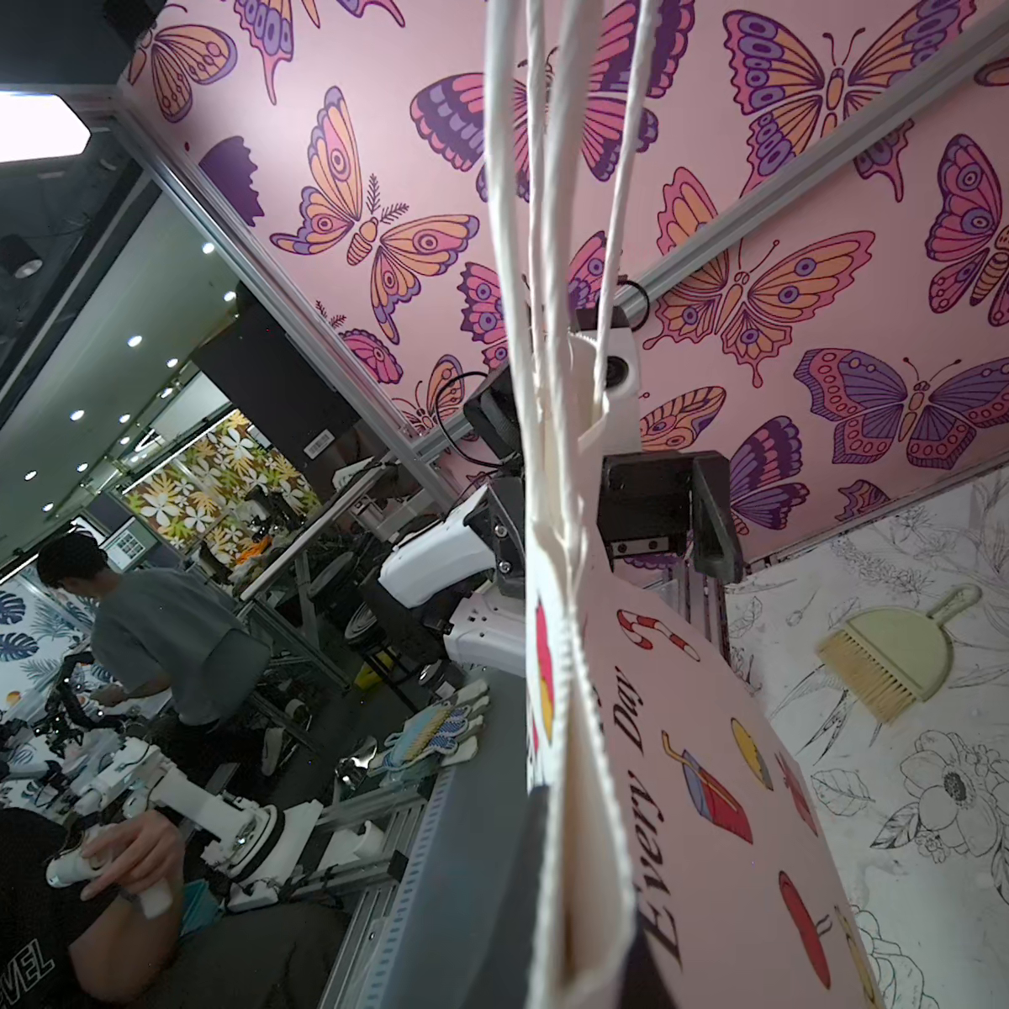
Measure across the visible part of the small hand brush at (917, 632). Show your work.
Real size ≈ 16.0 cm
Endpoints: (851, 691), (972, 585)
Size in pixels = √((972 − 851)² + (691 − 585)²) = 161 px
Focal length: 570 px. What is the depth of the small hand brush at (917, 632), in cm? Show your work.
Depth = focal length × real size / size in pixels = 570 × 16.0 / 161 = 56.6 cm
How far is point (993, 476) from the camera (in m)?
0.659
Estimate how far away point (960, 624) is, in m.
0.561
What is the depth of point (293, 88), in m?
0.654
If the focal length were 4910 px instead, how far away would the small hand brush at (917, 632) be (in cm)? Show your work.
Depth = focal length × real size / size in pixels = 4910 × 16.0 / 161 = 488.0 cm
